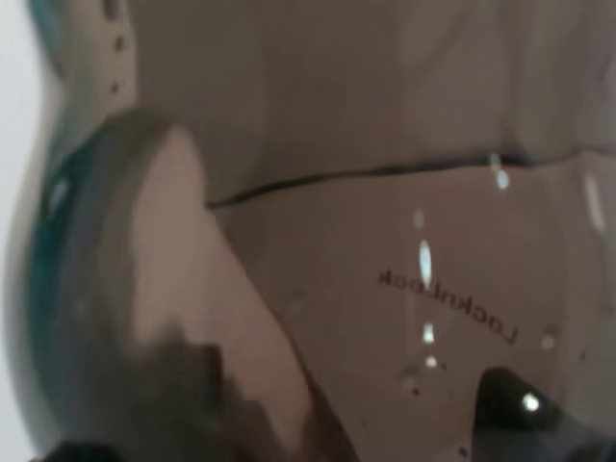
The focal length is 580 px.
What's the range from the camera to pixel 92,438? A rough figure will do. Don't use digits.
Nine centimetres

